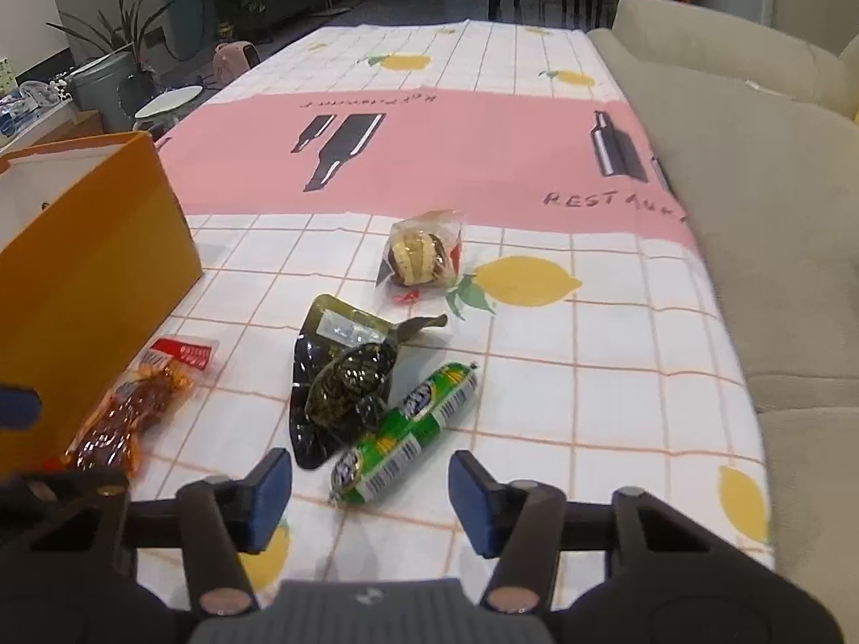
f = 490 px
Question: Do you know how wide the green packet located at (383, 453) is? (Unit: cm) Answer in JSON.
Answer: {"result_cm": 2.2}

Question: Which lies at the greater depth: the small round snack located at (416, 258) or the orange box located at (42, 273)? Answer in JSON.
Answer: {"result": "small round snack"}

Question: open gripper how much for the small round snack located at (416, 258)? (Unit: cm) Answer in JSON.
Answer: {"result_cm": 3.3}

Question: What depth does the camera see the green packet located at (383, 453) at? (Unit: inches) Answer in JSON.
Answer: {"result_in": 7.7}

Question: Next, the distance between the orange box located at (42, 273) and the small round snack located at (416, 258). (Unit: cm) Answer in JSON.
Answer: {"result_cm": 20.3}

